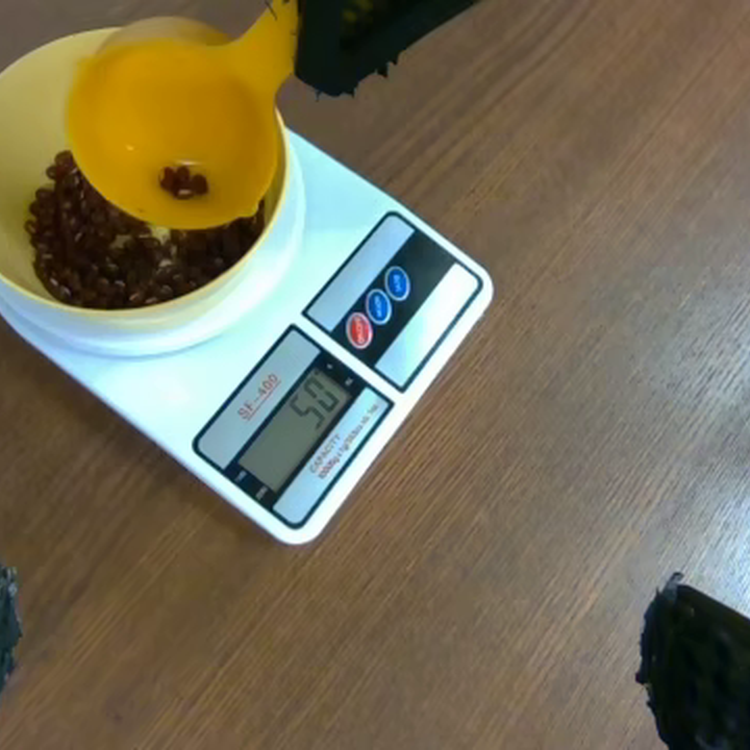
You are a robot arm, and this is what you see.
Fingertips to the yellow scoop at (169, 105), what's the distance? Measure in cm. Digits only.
17.2

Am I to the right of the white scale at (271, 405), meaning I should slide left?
Yes

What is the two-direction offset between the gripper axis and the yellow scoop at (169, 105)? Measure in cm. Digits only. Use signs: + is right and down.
[-5.2, -5.6]

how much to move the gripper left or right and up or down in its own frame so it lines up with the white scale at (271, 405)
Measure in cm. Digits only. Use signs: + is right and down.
[-2.8, 6.3]

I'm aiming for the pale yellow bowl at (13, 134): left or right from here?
left

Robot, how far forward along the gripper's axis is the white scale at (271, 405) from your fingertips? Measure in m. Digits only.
0.177

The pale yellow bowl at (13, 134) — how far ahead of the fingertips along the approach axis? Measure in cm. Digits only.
21.2

